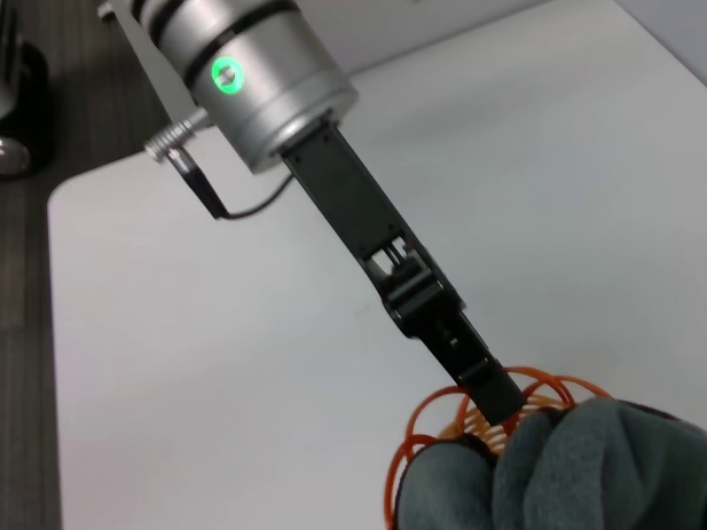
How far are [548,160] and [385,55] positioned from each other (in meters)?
0.19

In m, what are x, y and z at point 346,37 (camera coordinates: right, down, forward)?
(-0.006, -0.190, 0.593)

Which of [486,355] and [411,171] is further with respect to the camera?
[411,171]

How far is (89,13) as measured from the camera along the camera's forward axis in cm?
183.4

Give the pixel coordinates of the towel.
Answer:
[558,473]

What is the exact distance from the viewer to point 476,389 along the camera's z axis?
249 millimetres

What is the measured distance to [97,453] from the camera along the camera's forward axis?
0.47 m

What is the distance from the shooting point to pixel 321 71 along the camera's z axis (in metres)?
0.24

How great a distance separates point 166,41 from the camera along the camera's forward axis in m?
0.25

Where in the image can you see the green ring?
(226,72)

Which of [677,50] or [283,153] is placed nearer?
[283,153]

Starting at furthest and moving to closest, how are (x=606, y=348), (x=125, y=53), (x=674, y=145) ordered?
(x=125, y=53) → (x=674, y=145) → (x=606, y=348)

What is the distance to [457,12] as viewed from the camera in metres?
0.60

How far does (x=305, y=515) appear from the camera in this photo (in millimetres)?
431

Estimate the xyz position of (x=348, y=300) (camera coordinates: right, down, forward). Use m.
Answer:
(-0.003, 0.024, 0.487)

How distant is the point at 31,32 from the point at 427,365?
1777mm

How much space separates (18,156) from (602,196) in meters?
1.47

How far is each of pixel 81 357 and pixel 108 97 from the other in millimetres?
1337

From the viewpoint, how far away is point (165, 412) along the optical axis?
479 millimetres
